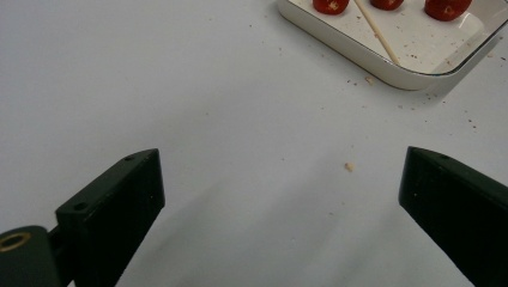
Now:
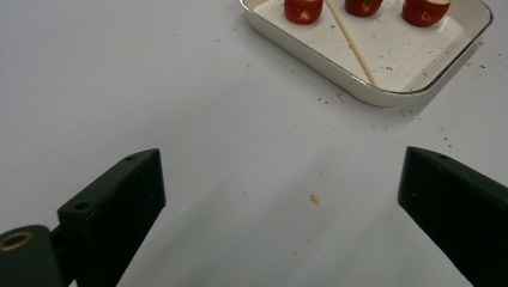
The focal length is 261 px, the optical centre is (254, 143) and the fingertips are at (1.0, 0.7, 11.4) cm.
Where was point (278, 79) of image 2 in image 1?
[308, 62]
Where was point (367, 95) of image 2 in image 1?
[394, 77]
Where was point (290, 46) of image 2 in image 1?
[320, 30]
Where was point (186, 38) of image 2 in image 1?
[220, 23]
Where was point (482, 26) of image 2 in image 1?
[501, 22]
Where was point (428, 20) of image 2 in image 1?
[450, 14]
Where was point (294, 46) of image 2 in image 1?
[323, 30]
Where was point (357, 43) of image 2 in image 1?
[382, 33]
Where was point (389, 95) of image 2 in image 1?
[416, 75]
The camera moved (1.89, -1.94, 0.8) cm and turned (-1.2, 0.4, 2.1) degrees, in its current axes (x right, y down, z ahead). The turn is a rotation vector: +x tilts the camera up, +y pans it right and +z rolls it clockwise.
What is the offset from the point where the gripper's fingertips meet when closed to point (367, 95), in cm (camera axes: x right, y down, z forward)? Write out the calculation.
In image 1: (394, 77)
Lens distortion: small
Without the rotation = (394, 77) rotated by (1.2, -0.4, -2.1) degrees = (390, 66)
Shift in y = 66 - 95 = -29 px
Pixels from centre = 66 - 143 = -77 px
Depth = (focal length * move down - pixels from centre * move ahead) / shift = (261 * (-1.94) - (-77) * 0.8) / (-29) = (-506.34 - (-61.6)) / (-29) = -444.74 / (-29) = 15.3 cm
Right of the camera = (x - centre x) * depth / focal length = (367 - 254) * 15.3 / 261 = 6.6 cm
Down from the camera = (y - centre y) * depth / focal length = (95 - 143) * 15.3 / 261 = -2.8 cm
Offset = (right, down, depth) - fingertips = (6.6, -2.8, 15.3) - (1.0, 0.7, 11.4) = (5.6, -3.5, 3.9) cm
Would the fingertips close on that exact spot? no
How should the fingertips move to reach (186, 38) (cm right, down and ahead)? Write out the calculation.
In image 1: (220, 23)
Lens distortion: small
Without the rotation = (220, 23) rotated by (1.2, -0.4, -2.1) degrees = (213, 18)
Shift in x = 213 - 186 = 27 px
Pixels from centre = 213 - 254 = -41 px
Depth = (focal length * move right - pixels from centre * move ahead) / shift = (261 * 1.89 - (-41) * 0.8) / 27 = (493.29 - (-32.8)) / 27 = 526.09 / 27 = 19.5 cm
Right of the camera = (x - centre x) * depth / focal length = (186 - 254) * 19.5 / 261 = -5.1 cm
Down from the camera = (y - centre y) * depth / focal length = (38 - 143) * 19.5 / 261 = -7.8 cm
Offset = (right, down, depth) - fingertips = (-5.1, -7.8, 19.5) - (1.0, 0.7, 11.4) = (-6.1, -8.5, 8.1) cm
Would the fingertips close on that exact spot? no
